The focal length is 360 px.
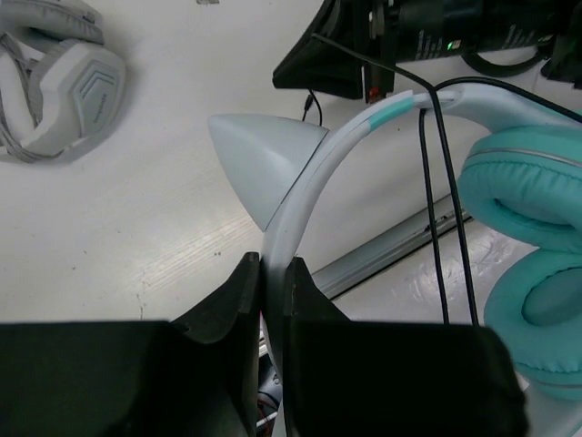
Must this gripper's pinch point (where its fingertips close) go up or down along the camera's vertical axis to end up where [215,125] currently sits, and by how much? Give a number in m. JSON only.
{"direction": "up", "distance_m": 0.051}

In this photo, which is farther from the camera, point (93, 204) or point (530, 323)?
point (93, 204)

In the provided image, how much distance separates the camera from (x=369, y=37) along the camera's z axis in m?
0.247

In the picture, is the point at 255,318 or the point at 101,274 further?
the point at 101,274

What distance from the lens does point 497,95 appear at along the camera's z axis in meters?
0.146

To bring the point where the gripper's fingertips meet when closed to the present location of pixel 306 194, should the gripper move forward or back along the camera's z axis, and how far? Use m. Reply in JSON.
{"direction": "back", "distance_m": 0.031}

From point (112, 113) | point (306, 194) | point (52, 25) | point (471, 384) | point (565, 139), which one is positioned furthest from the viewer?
point (112, 113)

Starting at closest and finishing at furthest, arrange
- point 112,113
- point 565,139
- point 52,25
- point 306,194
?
point 306,194
point 565,139
point 52,25
point 112,113

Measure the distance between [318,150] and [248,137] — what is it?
0.024 meters

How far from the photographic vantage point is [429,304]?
1.504 feet

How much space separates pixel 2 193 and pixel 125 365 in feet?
1.870

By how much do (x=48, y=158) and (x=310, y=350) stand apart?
0.505 m

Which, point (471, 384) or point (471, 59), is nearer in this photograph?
point (471, 384)

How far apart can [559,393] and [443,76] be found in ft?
1.388

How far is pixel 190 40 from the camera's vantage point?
0.473 meters

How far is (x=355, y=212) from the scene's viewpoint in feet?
1.532

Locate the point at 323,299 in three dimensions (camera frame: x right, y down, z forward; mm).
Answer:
(9, 21, 96)

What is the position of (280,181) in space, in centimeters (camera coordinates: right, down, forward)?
(-0.3, -1.3, 11.8)

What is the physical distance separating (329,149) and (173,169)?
392 mm

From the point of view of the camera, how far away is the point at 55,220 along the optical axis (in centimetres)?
46.5

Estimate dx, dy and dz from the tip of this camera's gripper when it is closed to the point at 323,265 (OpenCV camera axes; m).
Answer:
(0.048, 0.040, 0.316)

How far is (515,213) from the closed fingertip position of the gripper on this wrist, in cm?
13.0

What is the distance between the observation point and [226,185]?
0.467 meters

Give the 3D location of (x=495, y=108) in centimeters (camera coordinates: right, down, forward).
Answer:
(8.6, -4.8, 14.9)

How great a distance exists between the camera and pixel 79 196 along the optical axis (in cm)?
46.6

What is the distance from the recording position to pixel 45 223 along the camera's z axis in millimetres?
465

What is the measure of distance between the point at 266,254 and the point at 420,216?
15.16 inches
